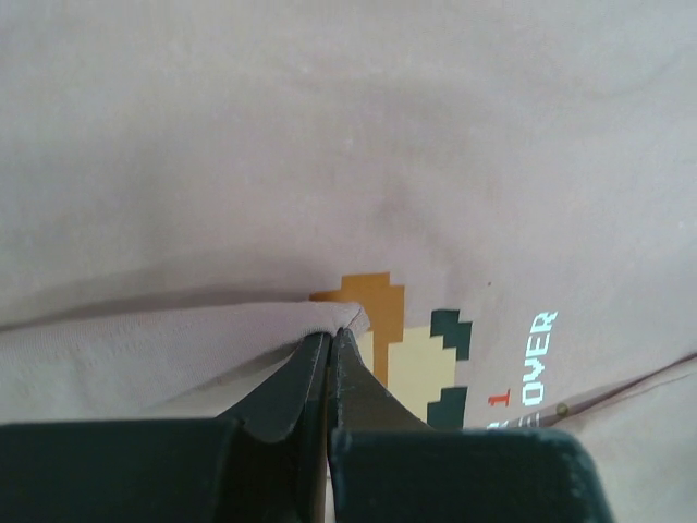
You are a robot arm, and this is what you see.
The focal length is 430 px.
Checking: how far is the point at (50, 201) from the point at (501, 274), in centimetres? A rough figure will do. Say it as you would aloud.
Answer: Eighteen centimetres
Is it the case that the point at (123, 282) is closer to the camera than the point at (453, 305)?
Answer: Yes
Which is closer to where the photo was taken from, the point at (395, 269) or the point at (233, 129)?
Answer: The point at (233, 129)
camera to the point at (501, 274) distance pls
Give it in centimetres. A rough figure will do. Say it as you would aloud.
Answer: Twenty centimetres
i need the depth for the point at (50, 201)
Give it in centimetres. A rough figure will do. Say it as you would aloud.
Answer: Fourteen centimetres
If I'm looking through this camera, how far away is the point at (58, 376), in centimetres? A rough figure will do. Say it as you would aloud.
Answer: Fifteen centimetres
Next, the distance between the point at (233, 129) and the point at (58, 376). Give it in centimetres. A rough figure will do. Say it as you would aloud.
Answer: Eleven centimetres
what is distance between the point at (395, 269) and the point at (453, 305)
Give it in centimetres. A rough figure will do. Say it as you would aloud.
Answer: Three centimetres
